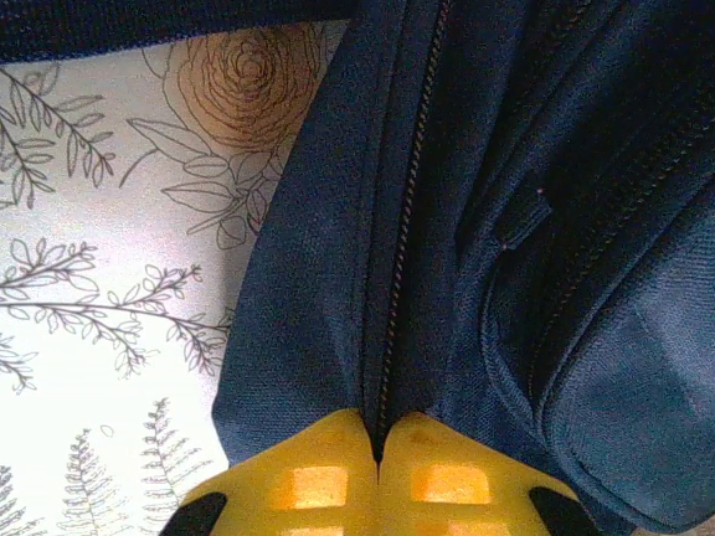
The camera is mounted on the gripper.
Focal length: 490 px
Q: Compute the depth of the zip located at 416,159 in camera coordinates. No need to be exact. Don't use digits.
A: four inches
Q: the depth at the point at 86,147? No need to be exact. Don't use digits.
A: four inches
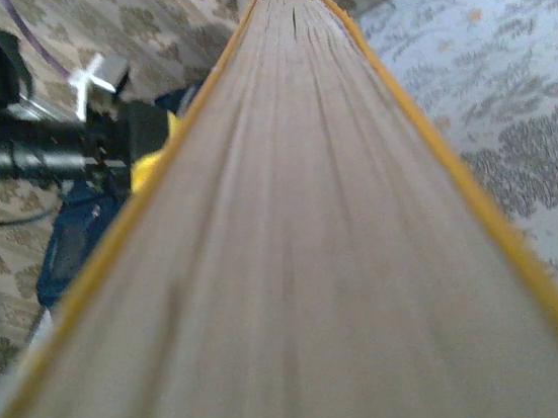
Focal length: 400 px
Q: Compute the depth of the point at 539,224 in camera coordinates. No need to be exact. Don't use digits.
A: ten inches
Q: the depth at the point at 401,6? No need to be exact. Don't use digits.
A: nineteen inches
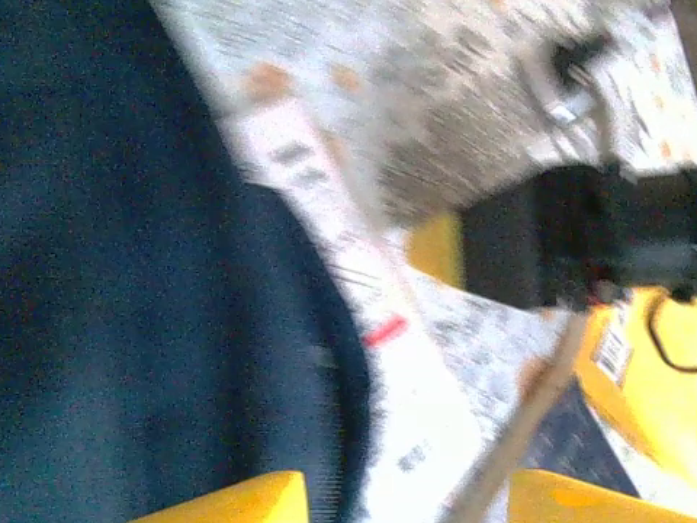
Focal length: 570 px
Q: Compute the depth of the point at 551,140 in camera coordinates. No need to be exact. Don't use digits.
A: fifteen inches
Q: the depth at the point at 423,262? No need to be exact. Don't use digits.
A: ten inches
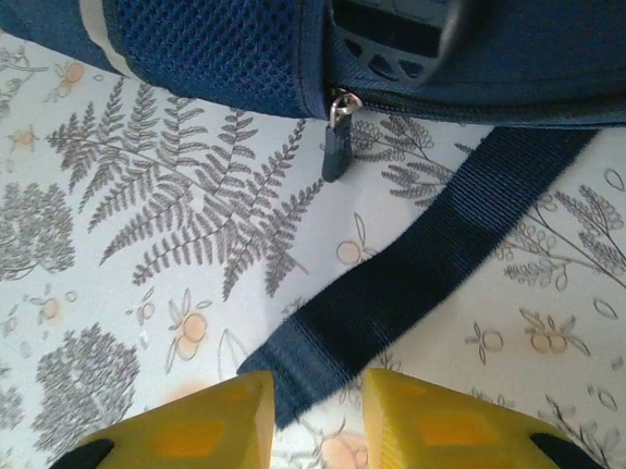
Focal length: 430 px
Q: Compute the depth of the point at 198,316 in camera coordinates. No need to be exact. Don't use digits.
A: six inches
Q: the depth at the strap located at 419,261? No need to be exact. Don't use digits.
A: five inches
